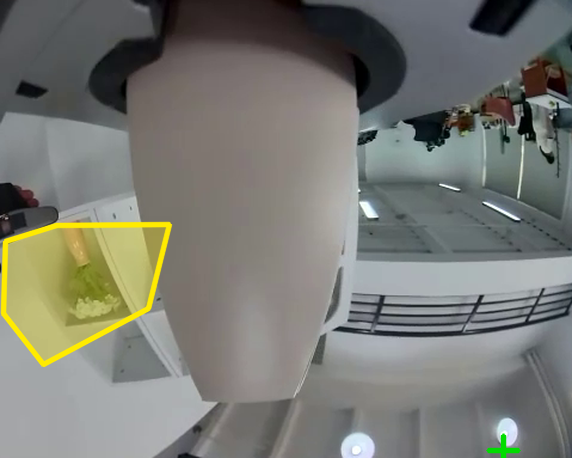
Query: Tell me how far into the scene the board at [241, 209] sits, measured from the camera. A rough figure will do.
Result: 3 inches
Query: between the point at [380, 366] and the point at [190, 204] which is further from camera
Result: the point at [380, 366]
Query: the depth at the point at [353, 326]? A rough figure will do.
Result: 107 inches
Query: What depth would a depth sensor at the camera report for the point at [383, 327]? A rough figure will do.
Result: 98 inches
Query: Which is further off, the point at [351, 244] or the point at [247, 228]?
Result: the point at [351, 244]
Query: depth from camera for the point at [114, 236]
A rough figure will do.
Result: 12 inches
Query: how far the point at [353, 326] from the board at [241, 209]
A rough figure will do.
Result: 129 inches
